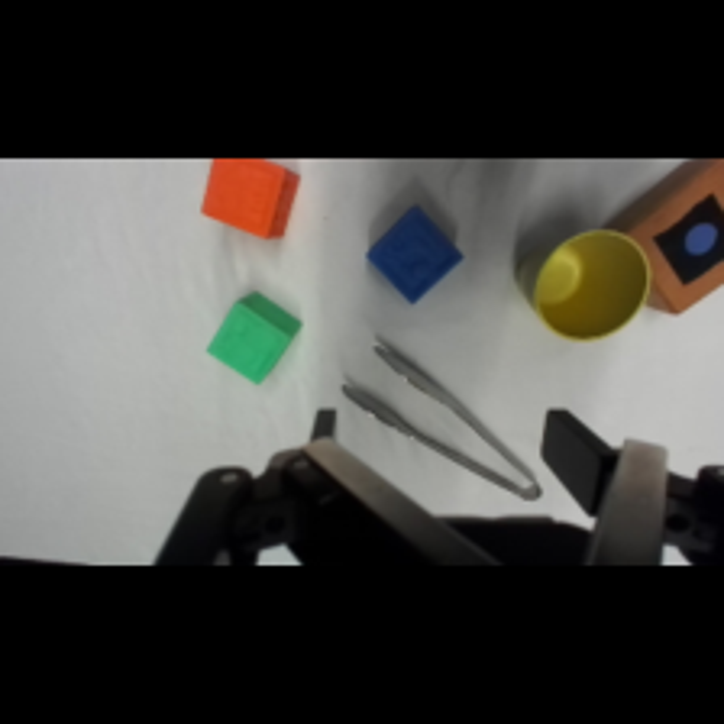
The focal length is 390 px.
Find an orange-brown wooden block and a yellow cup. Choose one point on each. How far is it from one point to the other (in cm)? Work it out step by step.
Orange-brown wooden block: at (680, 221), depth ≈ 29.8 cm
Yellow cup: at (593, 286), depth ≈ 33.1 cm
Offset in the image plane ≈ 6.4 cm
Depth offset = 33.1 - 29.8 = 3.3 cm
Total distance = √(offset in the image plane² + depth offset²) = √(6.4² + 3.3²) = 7.2 cm
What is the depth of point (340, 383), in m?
0.40
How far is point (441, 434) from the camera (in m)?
0.41
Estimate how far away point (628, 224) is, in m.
0.31
